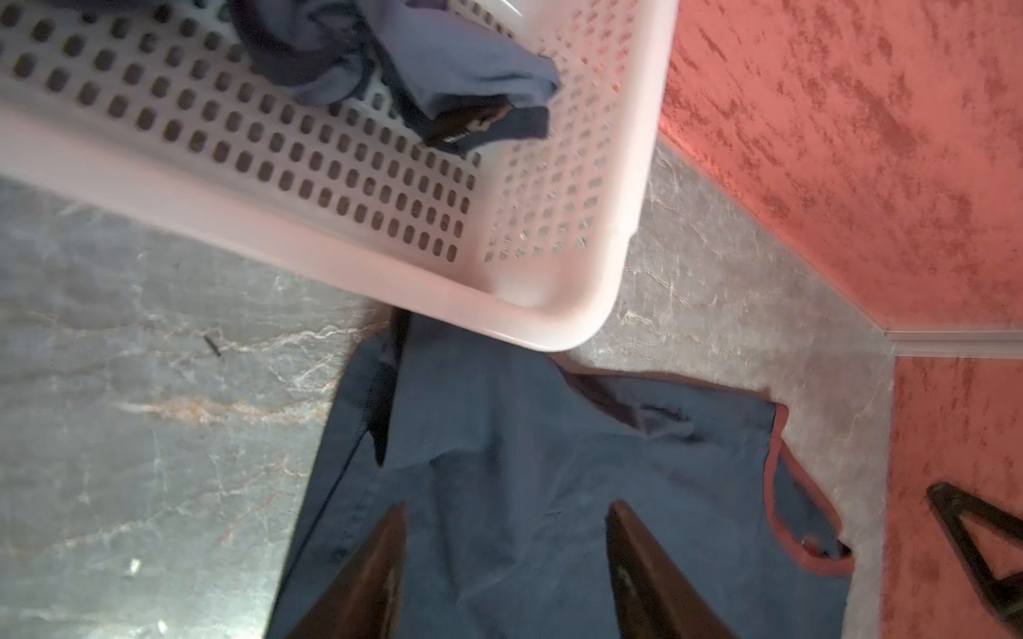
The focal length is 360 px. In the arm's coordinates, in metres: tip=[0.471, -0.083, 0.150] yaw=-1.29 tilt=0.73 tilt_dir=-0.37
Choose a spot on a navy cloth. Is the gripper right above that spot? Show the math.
Navy cloth: at (509, 447)
Spot straight below the gripper: (397, 431)
Error right in the picture ≈ 0.076 m
Error up in the picture ≈ -0.018 m
Picture right, in the arm's axes = (cos(yaw), sin(yaw)) = (cos(-1.29), sin(-1.29)) = (0.277, -0.961)
Picture up, in the arm's axes = (-sin(yaw), cos(yaw)) = (0.961, 0.277)
Move = error right × picture right + error up × picture up = 0.076 × (0.277, -0.961) + (-0.018) × (0.961, 0.277) = (0.004, -0.078) m
Goal = tip + move = (0.471, -0.083) + (0.004, -0.078) = (0.475, -0.161) m
Length of the move = √(0.004² + (-0.078)²) = 0.078 m
Lined up (within 0.02 m)? 0.078 ≥ 0.02, so no
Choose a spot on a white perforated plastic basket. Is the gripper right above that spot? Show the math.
White perforated plastic basket: at (144, 123)
Spot straight below the gripper: (397, 431)
Error right in the picture ≈ -0.116 m
Error up in the picture ≈ 0.142 m
Picture right, in the arm's axes = (cos(yaw), sin(yaw)) = (cos(-1.29), sin(-1.29)) = (0.277, -0.961)
Picture up, in the arm's axes = (-sin(yaw), cos(yaw)) = (0.961, 0.277)
Move = error right × picture right + error up × picture up = -0.116 × (0.277, -0.961) + 0.142 × (0.961, 0.277) = (0.104, 0.151) m
Goal = tip + move = (0.471, -0.083) + (0.104, 0.151) = (0.575, 0.068) m
Length of the move = √(0.104² + 0.151²) = 0.183 m
Lined up (within 0.02 m)? 0.183 ≥ 0.02, so no
